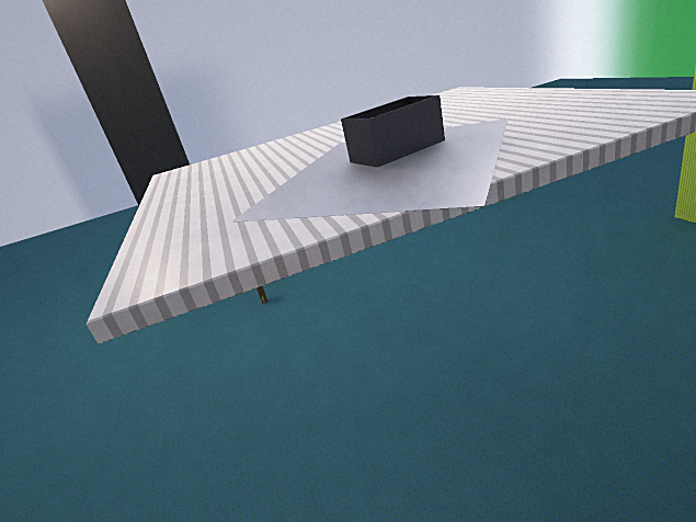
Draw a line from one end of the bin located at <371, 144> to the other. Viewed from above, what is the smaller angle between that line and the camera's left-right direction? 32 deg
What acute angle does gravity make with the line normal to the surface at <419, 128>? 90 deg
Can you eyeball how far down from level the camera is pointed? 26 deg
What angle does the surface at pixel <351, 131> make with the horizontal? 90 deg
